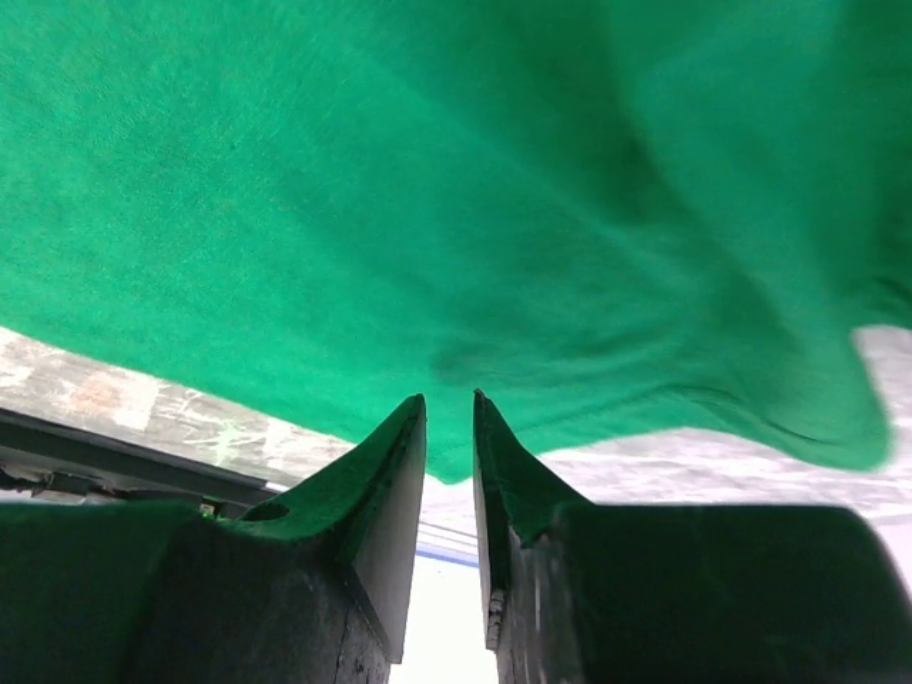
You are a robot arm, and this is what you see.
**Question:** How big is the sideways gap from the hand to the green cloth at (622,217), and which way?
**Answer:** About 0.033 metres to the right.

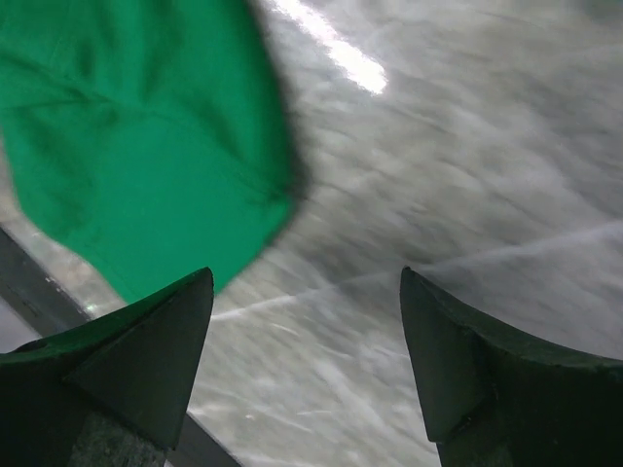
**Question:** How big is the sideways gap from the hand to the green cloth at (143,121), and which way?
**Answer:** About 0.077 metres to the left.

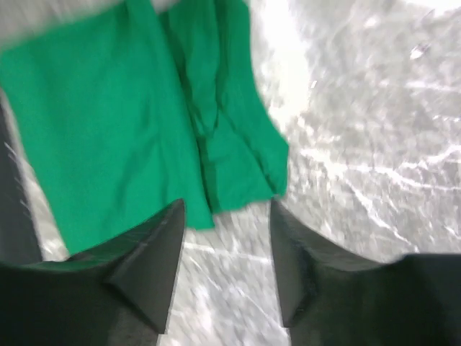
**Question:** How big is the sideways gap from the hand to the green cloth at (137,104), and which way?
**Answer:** About 0.084 metres to the left.

